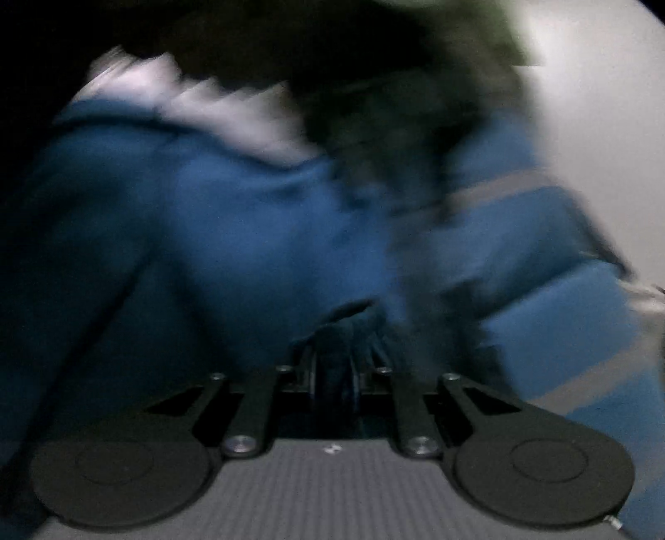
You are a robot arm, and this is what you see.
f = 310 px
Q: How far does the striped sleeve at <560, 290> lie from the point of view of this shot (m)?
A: Depth: 0.408 metres.
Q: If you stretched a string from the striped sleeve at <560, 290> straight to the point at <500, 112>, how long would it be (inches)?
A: roughly 15.6 inches
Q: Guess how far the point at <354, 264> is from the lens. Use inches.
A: Its depth is about 12.3 inches.
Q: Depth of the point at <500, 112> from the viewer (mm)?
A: About 520 millimetres.
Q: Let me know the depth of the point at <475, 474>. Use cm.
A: I'd say 4.4 centimetres.
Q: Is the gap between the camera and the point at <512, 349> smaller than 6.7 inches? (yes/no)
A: No
